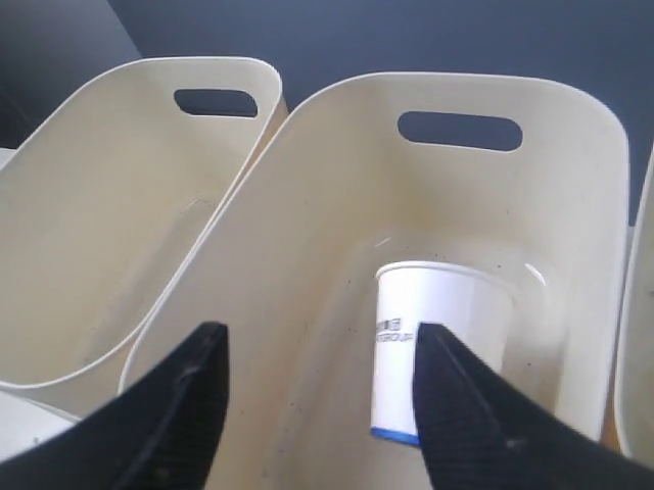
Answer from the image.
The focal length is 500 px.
Query: Say the depth of pixel [66, 214].
Result: 38.0 centimetres
Query: pixel [158, 42] vs pixel [141, 263], which is further away
Result: Pixel [158, 42]
Query: Is pixel [304, 116] nearer the camera than pixel [47, 83] is? Reply YES or NO.
Result: YES
Query: Is pixel [343, 429] in excess of 13 centimetres from the lens? Reply YES or NO.
Result: YES
Query: Find the distance between pixel [185, 439] and the camera.
Result: 8.7 centimetres
